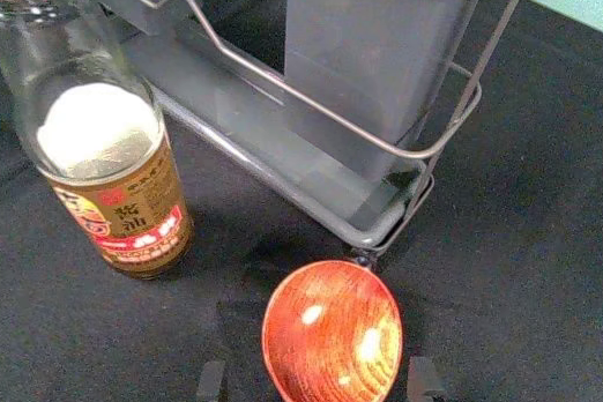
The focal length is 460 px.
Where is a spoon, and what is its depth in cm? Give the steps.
Location: (334, 347)
Opposite edges: (279, 390), (402, 327)
Size in the image = √((402 − 279)² + (390 − 327)²) = 138 px
Physical size ≈ 5.9 cm
Depth = focal length × physical size ÷ size in the image = 460 × 5.9 ÷ 138 = 19.7 cm
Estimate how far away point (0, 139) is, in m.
0.262
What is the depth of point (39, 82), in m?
0.125
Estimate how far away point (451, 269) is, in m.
0.237
